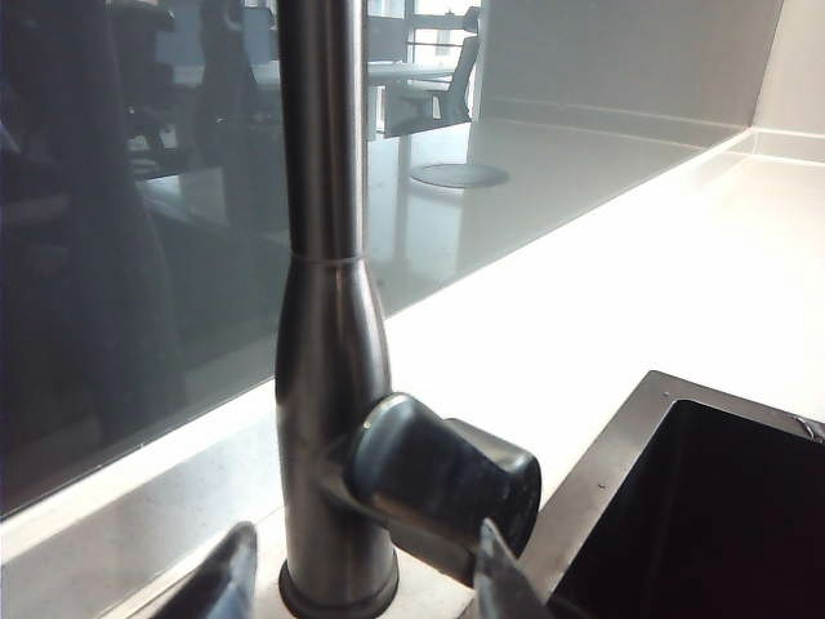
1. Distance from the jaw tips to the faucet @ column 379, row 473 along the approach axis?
About 1.7 centimeters
